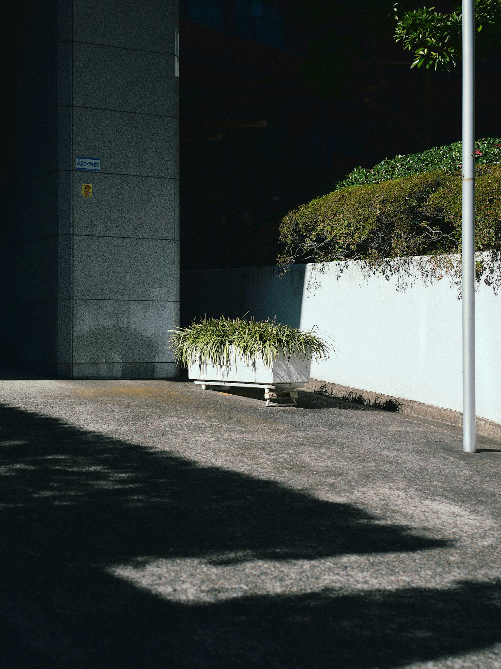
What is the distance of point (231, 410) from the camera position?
8.33m

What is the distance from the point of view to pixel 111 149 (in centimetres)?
1090

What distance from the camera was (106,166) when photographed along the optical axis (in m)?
10.9

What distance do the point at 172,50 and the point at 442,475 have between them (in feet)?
28.1

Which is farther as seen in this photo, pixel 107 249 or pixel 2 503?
pixel 107 249

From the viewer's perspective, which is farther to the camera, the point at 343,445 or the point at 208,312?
the point at 208,312

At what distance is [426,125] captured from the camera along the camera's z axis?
17531 millimetres

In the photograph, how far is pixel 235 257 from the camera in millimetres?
14250

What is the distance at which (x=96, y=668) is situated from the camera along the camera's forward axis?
2611mm

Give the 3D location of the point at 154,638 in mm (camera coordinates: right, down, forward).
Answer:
(-402, 1276, 2844)

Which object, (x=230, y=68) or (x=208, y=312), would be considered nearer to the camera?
(x=208, y=312)

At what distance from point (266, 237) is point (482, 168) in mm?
4640

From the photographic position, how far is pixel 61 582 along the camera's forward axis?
10.9 feet

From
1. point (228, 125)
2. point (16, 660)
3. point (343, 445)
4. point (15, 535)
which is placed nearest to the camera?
point (16, 660)

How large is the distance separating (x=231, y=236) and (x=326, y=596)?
13900mm

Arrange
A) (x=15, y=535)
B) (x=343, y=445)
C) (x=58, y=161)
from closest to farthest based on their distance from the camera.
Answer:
(x=15, y=535)
(x=343, y=445)
(x=58, y=161)

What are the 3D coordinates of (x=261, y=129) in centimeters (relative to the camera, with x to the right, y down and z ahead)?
(36, -662, 2191)

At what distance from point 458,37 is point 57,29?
20.1ft

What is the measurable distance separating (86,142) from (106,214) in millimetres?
1161

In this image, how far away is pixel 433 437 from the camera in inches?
297

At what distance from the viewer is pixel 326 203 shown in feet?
35.8

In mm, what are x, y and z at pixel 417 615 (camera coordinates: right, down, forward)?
(785, 1317, 3176)

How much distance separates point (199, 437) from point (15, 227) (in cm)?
768
